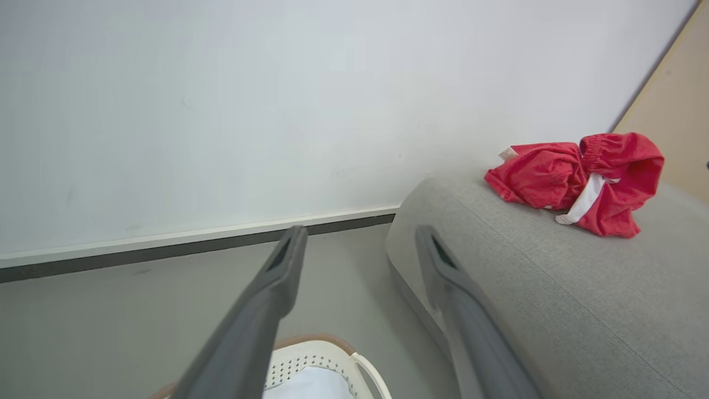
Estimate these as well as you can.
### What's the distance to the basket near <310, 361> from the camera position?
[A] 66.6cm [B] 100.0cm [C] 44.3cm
C

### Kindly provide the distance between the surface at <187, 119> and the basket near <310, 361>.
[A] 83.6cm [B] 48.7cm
B

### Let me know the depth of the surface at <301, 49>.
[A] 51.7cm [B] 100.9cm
A

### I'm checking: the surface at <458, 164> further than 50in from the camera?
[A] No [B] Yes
A

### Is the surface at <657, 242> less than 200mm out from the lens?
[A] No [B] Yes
A

